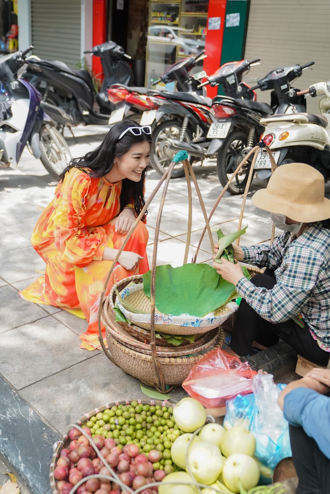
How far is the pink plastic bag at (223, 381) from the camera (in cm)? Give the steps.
Opposite edges: (201, 403), (247, 361)
True size ≈ 27.0 cm
Size in pixels = √((247 - 201)² + (403 - 361)²) = 62 px
Focal length ≈ 470 px
Depth = focal length × true size / size in pixels = 470 × 27.0 / 62 = 204.7 cm
